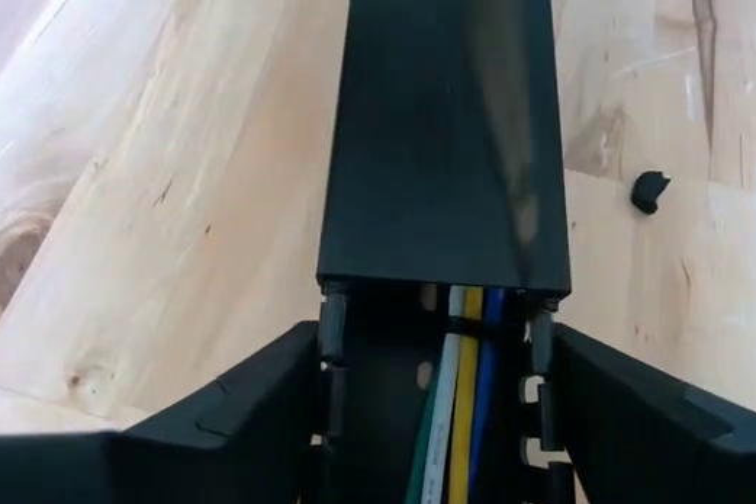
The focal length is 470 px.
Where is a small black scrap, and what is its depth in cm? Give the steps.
Pixel: (647, 189)
Endpoints: (639, 210), (656, 171)
Size in pixels = sqrt((656 - 639)**2 + (210 - 171)**2) = 43 px
Real size ~ 1.4 cm
Depth = focal length * real size / size in pixels = 470 * 1.4 / 43 = 15.3 cm
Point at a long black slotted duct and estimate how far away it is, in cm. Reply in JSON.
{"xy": [443, 145], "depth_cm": 9.5}
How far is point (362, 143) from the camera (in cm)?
9.5
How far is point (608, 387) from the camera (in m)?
0.078
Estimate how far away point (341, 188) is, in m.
0.092
